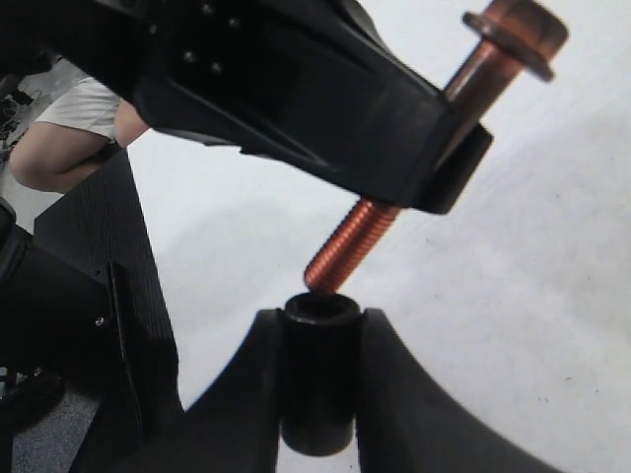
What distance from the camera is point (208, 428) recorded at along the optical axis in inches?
2.76

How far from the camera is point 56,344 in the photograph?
0.41 m

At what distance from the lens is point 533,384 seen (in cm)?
24.7

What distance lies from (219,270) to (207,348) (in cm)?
6.9

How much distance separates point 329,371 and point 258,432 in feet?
0.12

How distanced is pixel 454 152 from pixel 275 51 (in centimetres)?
4.3

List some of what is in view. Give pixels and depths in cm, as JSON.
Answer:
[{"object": "sleeve", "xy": [320, 378], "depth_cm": 10.3}]

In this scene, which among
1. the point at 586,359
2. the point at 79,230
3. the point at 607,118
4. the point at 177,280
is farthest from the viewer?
the point at 79,230

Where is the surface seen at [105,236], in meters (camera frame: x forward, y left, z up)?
(0.537, 0.237, -0.023)

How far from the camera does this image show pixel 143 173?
0.58m

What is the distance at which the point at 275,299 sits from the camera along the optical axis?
364 millimetres

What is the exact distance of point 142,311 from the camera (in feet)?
1.42

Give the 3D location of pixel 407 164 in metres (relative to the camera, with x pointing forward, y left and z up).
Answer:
(0.091, -0.016, 0.010)

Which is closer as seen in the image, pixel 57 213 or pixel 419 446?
pixel 419 446

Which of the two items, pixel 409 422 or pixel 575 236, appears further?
pixel 575 236

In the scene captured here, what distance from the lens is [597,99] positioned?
12.85 inches

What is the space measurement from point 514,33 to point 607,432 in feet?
0.69

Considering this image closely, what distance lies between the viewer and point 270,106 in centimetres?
10.4
